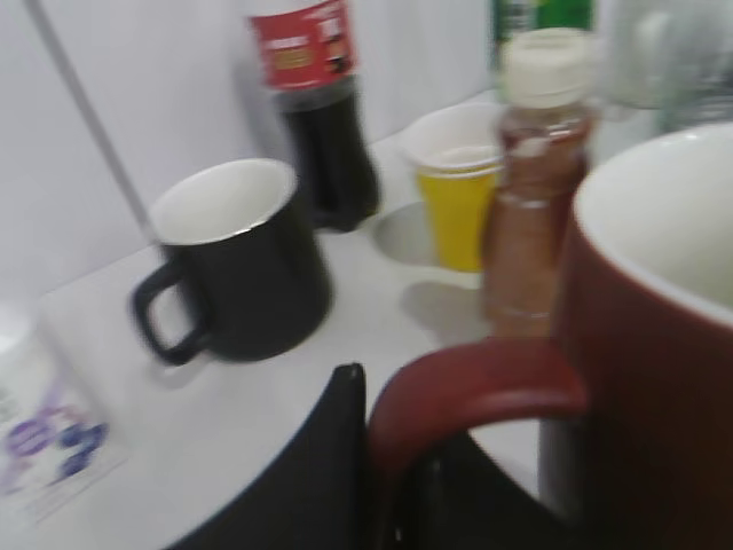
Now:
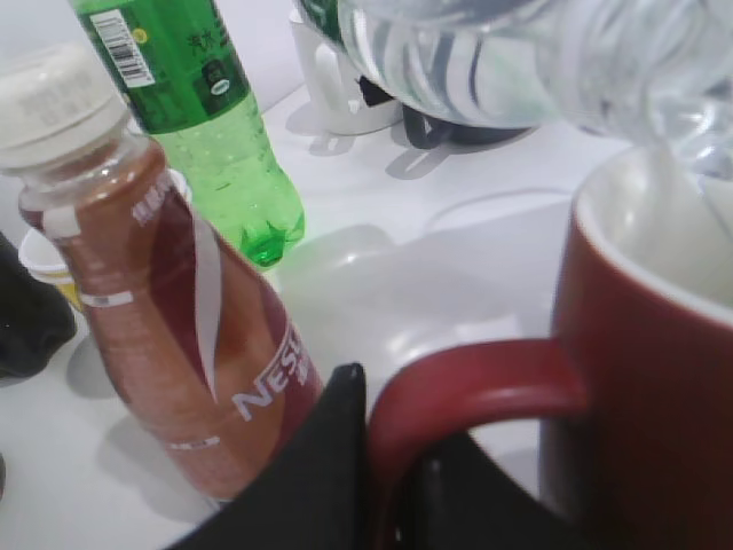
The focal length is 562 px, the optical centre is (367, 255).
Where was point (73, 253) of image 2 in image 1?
[519, 167]
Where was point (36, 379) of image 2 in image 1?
[350, 235]
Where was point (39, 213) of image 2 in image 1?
[517, 138]
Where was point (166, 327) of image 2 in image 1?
[554, 231]
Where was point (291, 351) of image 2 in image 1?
hidden
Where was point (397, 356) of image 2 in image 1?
hidden
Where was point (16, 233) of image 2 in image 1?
hidden
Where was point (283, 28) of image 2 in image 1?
out of view
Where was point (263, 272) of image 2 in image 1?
hidden
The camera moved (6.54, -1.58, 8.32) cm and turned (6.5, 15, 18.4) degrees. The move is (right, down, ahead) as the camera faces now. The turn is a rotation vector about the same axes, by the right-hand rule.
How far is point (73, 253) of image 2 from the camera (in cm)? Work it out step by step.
Match in image 1: (519, 167)
Lens distortion: small
Without the rotation = (519, 167) rotated by (-6.5, -15, -18.4) degrees = (346, 214)
Parallax in x = 346 - 73 = 273 px
Pixels from centre = 346 - 367 = -21 px
Depth = (focal length * move right - pixels from centre * move ahead) / parallax = (562 * 6.54 - (-21) * 8.32) / 273 = (3675.48 - (-174.72)) / 273 = 3850.2 / 273 = 14.1 cm
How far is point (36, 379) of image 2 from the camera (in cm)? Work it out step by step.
Match in image 1: (350, 235)
Lens distortion: small
Without the rotation = (350, 235) rotated by (-6.5, -15, -18.4) degrees = (205, 330)
Parallax in x = 205 - 36 = 169 px
Pixels from centre = 205 - 367 = -162 px
Depth = (focal length * move right - pixels from centre * move ahead) / parallax = (562 * 6.54 - (-162) * 8.32) / 169 = (3675.48 - (-1347.84)) / 169 = 5023.32 / 169 = 29.7 cm
